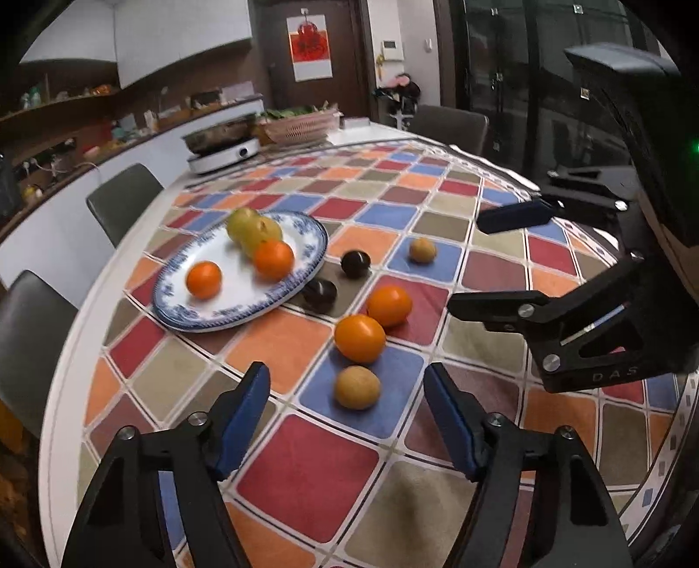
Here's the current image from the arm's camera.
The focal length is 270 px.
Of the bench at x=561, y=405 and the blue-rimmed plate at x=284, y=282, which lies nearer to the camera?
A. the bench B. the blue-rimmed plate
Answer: A. the bench
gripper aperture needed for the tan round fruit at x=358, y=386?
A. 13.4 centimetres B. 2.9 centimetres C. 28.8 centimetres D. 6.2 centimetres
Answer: B. 2.9 centimetres
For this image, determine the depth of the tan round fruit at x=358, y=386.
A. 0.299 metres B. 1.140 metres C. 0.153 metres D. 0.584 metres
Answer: C. 0.153 metres
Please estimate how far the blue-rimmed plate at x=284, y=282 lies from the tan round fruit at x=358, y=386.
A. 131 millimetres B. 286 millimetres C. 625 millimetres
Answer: A. 131 millimetres
